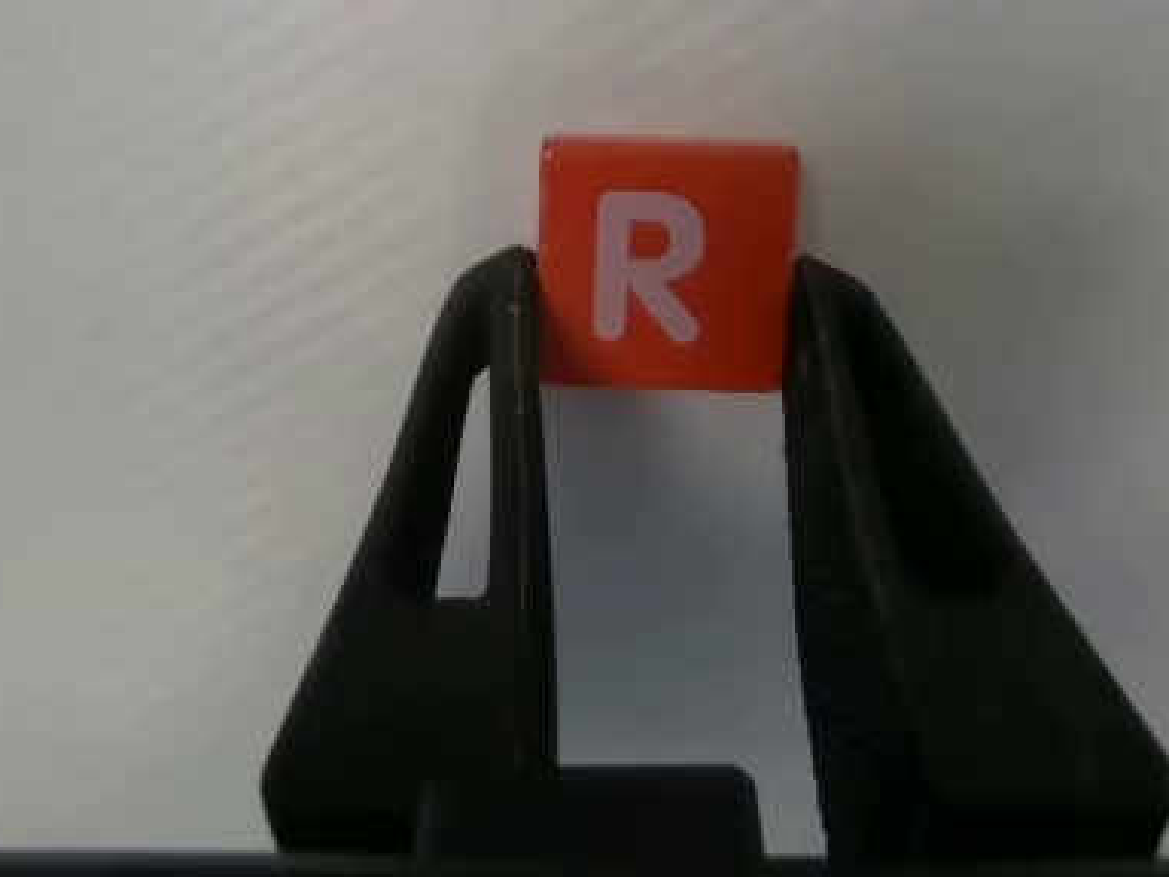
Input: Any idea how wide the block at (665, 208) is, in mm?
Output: 29 mm
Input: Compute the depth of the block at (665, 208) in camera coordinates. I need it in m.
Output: 0.114 m
